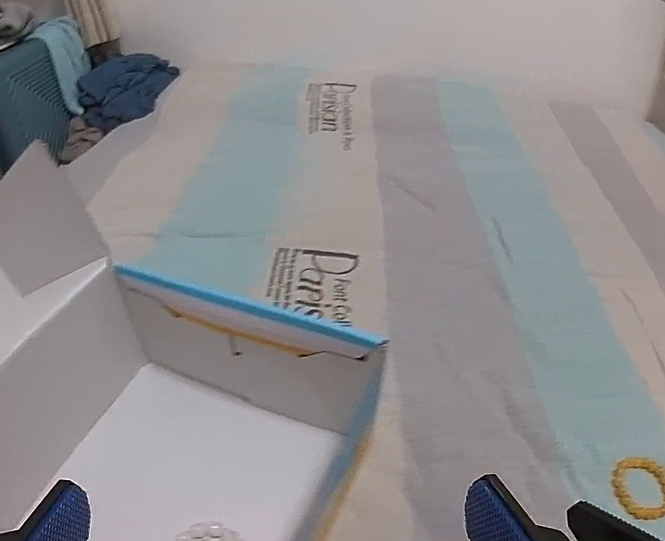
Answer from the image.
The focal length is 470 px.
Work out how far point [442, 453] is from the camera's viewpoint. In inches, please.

Approximately 14.0in.

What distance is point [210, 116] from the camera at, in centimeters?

Approximately 89.7cm.

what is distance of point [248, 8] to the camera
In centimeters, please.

Approximately 99.5cm.

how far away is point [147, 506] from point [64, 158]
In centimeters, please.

Approximately 78.8cm.

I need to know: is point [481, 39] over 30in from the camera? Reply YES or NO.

YES.

